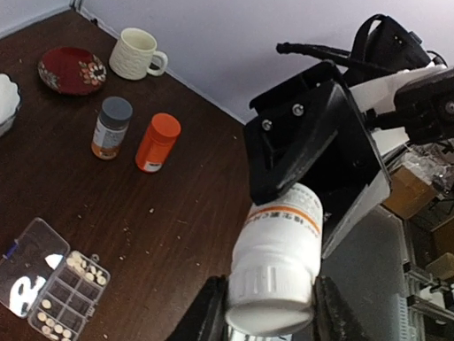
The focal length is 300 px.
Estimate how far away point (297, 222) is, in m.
0.10
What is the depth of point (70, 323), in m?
0.27
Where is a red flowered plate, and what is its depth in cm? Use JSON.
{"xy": [70, 70], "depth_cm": 53.3}
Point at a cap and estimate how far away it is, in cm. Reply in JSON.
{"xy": [165, 128], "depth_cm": 46.0}
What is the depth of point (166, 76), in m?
0.73
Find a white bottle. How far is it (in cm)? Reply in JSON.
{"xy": [277, 252], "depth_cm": 8.8}
